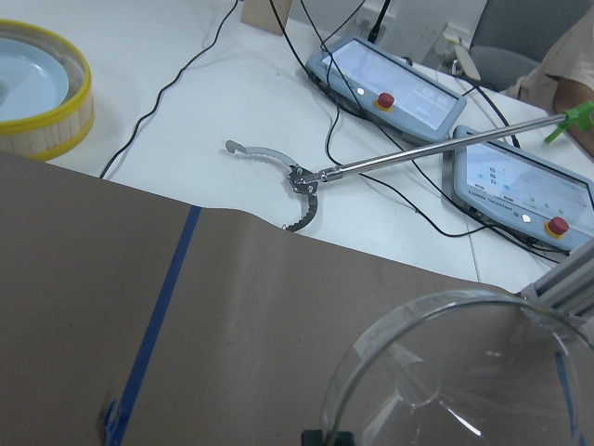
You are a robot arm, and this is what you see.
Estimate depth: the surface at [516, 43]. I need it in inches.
57.3in.

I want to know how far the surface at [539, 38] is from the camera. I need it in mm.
It's roughly 1440mm from the lens.

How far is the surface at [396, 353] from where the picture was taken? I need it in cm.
The surface at [396, 353] sits about 23.7cm away.

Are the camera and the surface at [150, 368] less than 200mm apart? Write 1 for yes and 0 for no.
0

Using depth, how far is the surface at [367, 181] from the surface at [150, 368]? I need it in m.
The distance is about 0.463m.

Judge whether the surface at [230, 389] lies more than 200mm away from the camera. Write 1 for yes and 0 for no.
1

